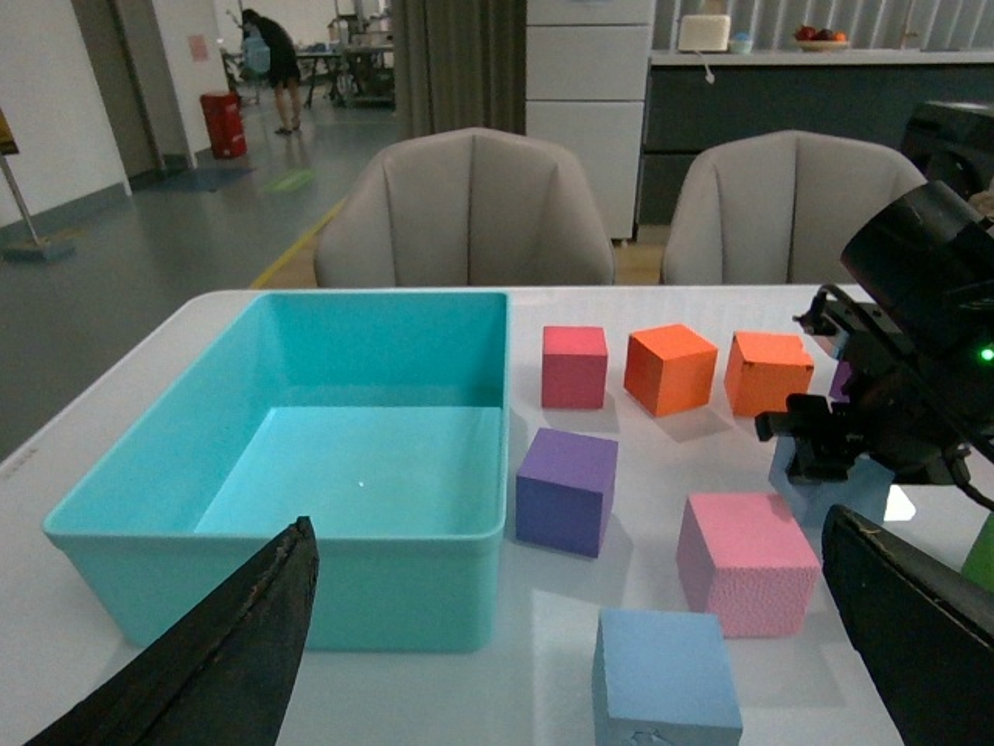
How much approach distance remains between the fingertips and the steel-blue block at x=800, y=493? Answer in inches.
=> Around 9.9 in forward.
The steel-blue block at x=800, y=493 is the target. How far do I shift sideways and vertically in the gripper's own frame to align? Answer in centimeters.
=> Shift 20.2 cm to the right and 21.0 cm down.
